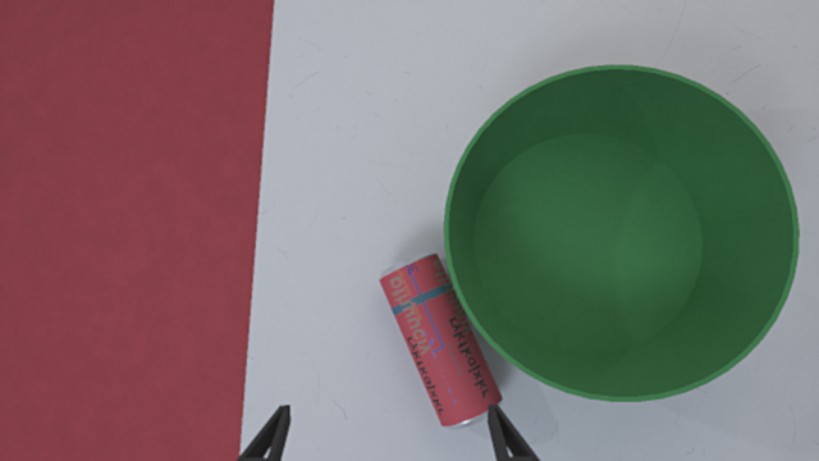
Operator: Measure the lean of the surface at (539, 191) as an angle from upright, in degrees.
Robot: 90°
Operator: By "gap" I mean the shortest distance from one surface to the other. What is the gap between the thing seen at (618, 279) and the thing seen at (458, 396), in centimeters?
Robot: 1.5 centimetres
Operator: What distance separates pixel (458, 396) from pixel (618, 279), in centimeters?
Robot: 16.1 centimetres
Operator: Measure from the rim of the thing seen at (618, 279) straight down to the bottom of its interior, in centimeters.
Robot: 10.2 centimetres
